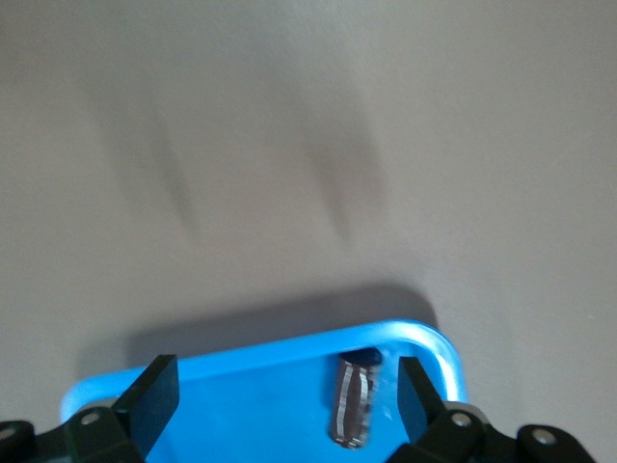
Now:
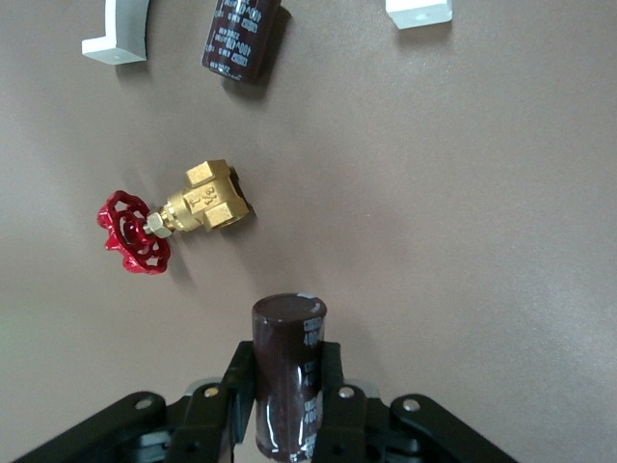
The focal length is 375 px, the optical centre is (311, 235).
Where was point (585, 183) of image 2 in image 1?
[267, 46]
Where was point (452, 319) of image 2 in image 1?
[162, 151]
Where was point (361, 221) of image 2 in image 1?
[90, 47]
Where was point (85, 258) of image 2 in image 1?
out of view
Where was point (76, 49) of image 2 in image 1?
out of view
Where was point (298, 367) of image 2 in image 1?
moved
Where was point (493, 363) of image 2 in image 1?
[190, 192]
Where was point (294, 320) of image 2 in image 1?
moved
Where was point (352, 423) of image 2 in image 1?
on the gripper
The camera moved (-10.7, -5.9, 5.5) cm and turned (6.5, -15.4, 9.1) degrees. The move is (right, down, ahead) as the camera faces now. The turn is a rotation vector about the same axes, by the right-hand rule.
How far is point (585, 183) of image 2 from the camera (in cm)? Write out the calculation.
In image 1: (267, 46)
Lens distortion: small
Without the rotation = (267, 46) rotated by (-6.5, 15.4, -9.1) degrees = (343, 98)
Disparity in x = 343 − 585 = -242 px
Pixels from centre = 343 − 311 = 32 px
Depth = (focal length × move right − pixels from centre × move ahead) / disparity = (375 × (-10.7) − 32 × 5.5) / (-242) = (-4012.5 − 176) / (-242) = -4188.5 / (-242) = 17.3 cm
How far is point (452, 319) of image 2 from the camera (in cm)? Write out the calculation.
In image 1: (162, 151)
Lens distortion: small
Without the rotation = (162, 151) rotated by (-6.5, 15.4, -9.1) degrees = (264, 214)
Disparity in x = 264 − 452 = -188 px
Pixels from centre = 264 − 311 = -47 px
Depth = (focal length × move right − pixels from centre × move ahead) / disparity = (375 × (-10.7) − (-47) × 5.5) / (-188) = (-4012.5 − (-258.5)) / (-188) = -3754 / (-188) = 20.0 cm
